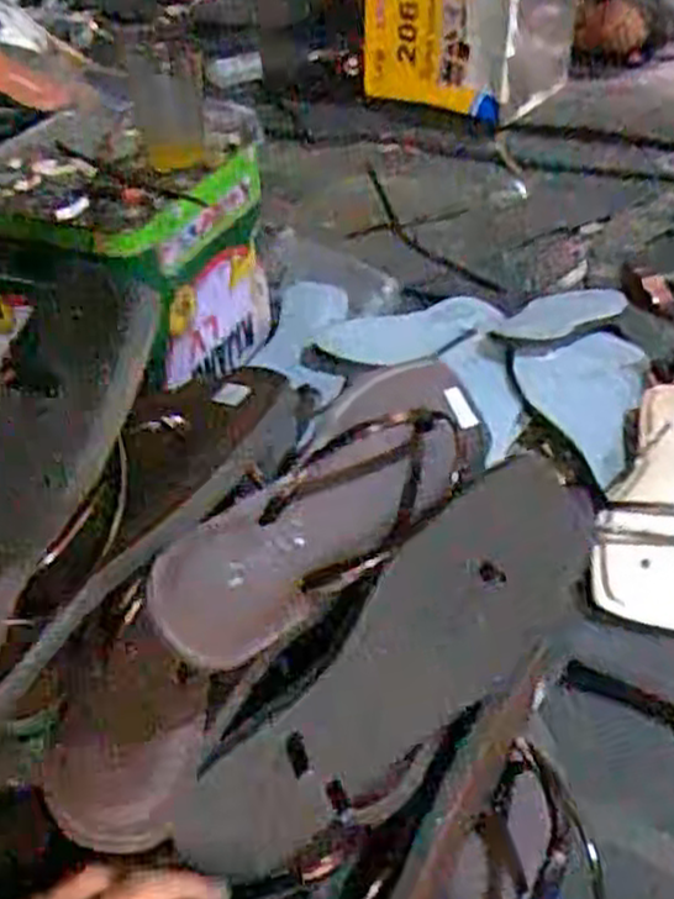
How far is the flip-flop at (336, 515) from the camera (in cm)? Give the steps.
Endpoints: (165, 645), (462, 382)
Physical size ≈ 20.2 cm
Apparent size = √((462 − 165)² + (645 − 382)²) = 397 px
Focal length ≈ 920 px
Depth = focal length × physical size / apparent size = 920 × 20.2 / 397 = 46.8 cm
